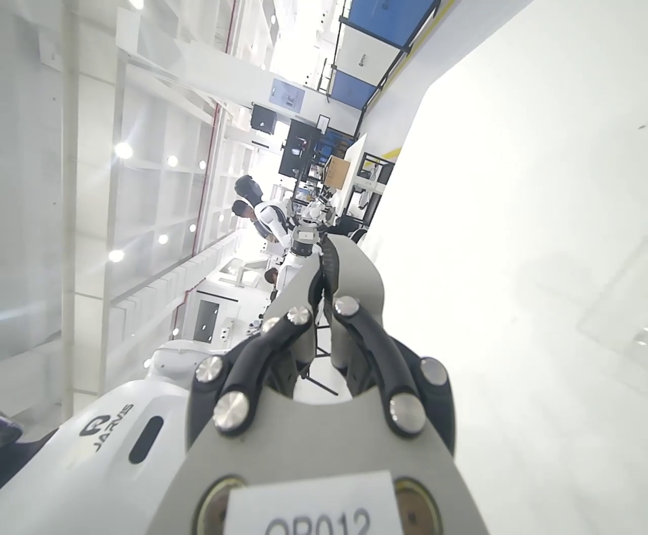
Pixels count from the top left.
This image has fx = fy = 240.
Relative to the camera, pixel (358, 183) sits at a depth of 1.63 metres.
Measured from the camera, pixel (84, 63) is 2.68 metres away.
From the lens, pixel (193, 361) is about 0.55 metres away.
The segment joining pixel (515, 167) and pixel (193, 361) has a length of 0.72 metres.
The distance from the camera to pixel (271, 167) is 5.24 metres.
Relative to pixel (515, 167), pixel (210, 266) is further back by 5.37 metres.
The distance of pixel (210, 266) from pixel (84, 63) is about 3.94 metres.
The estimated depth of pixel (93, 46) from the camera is 2.65 metres.
